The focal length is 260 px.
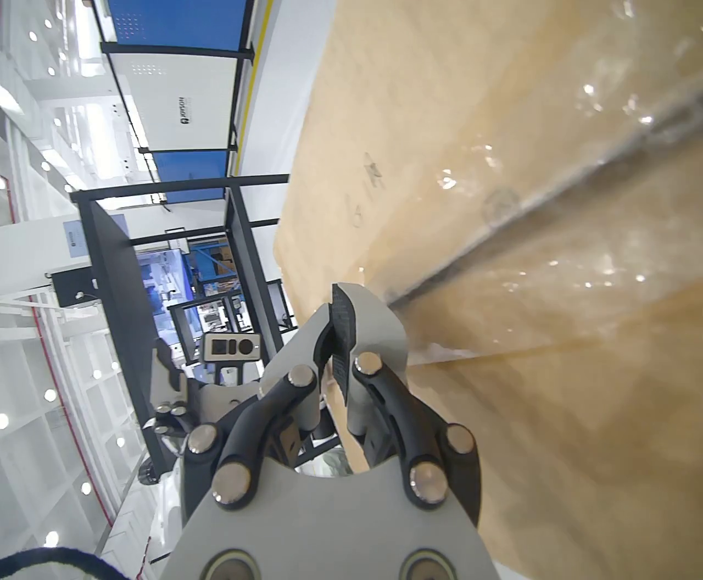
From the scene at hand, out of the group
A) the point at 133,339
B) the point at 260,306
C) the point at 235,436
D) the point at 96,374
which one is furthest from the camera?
the point at 96,374

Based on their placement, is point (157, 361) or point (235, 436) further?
point (157, 361)

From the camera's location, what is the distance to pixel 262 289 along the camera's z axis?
0.67 metres

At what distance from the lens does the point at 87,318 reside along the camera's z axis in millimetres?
3841

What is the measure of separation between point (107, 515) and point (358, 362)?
5747 millimetres

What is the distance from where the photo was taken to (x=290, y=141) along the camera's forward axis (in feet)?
6.40

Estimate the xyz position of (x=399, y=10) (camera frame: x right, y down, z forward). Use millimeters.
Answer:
(18, -90, 76)

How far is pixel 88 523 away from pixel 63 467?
847 mm

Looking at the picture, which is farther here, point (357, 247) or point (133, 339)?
point (133, 339)

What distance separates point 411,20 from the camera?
74mm

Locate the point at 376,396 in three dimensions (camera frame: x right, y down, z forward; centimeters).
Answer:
(0.9, 3.0, 7.5)

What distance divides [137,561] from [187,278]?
378.5cm

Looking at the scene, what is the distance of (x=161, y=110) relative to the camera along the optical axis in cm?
192.4

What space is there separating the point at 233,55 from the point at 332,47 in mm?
2471

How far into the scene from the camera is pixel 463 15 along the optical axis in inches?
2.40

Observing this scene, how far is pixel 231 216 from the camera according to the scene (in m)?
0.80

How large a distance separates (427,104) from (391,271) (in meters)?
0.06

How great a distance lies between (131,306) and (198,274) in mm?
2362

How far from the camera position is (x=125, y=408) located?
4.38 meters

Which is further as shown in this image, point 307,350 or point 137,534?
point 137,534

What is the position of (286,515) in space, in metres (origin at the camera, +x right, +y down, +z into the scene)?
(-0.011, 0.044, 0.052)

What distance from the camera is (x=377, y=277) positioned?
131mm

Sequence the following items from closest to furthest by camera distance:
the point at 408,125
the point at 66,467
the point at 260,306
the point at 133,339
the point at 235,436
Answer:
1. the point at 235,436
2. the point at 408,125
3. the point at 133,339
4. the point at 260,306
5. the point at 66,467
